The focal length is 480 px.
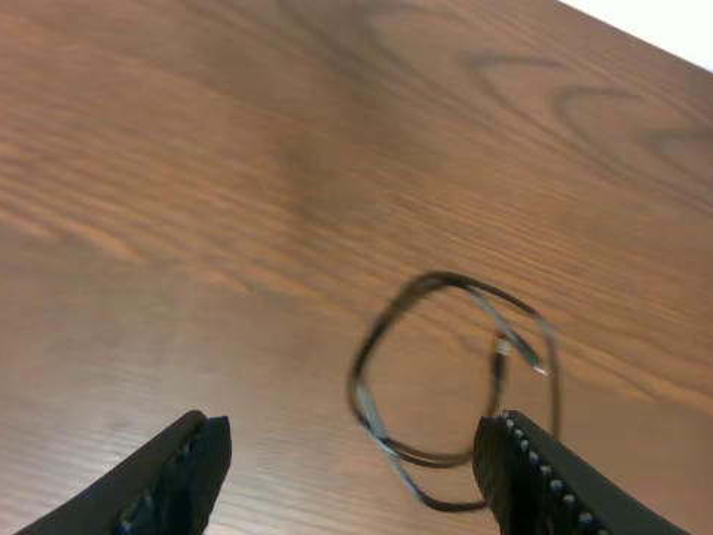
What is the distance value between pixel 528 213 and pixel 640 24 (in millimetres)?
235

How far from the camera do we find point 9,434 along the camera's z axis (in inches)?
12.08

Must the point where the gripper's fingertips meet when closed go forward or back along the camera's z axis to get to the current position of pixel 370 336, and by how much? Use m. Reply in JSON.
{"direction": "forward", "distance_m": 0.281}

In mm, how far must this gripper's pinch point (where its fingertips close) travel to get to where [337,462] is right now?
286

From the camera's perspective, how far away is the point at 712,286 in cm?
47.2

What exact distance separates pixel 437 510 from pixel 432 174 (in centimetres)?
26.9

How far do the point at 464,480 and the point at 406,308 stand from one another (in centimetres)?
14.4

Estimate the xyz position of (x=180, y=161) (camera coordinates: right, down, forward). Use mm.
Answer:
(-130, -78, 355)

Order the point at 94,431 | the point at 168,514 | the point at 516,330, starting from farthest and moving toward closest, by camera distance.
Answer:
the point at 516,330 > the point at 94,431 > the point at 168,514

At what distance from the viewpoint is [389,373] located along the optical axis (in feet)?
1.234

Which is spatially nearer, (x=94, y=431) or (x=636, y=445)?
(x=94, y=431)

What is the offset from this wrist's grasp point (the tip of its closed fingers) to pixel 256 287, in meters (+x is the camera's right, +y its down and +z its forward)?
(-0.073, -0.019, 0.263)

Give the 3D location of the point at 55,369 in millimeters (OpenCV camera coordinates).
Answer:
(-200, 68, 318)

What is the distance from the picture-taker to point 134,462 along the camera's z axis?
0.232ft

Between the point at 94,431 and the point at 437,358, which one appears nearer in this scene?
the point at 94,431

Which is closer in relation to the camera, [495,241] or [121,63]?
[121,63]

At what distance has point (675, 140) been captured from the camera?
0.482 m

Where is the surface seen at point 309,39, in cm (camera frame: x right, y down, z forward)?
(-3.8, -18.6, 39.3)

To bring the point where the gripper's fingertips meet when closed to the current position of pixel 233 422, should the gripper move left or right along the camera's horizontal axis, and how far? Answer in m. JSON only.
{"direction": "left", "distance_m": 0.086}

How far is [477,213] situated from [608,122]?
175 millimetres

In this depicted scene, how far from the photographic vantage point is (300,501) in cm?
34.8

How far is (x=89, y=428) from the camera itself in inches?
12.56

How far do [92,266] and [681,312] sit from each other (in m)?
0.510

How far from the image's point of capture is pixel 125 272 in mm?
336

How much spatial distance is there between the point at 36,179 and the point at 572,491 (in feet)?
1.228

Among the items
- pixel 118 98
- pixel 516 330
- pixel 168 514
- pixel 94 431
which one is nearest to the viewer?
pixel 168 514

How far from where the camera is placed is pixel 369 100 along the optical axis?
0.400 metres
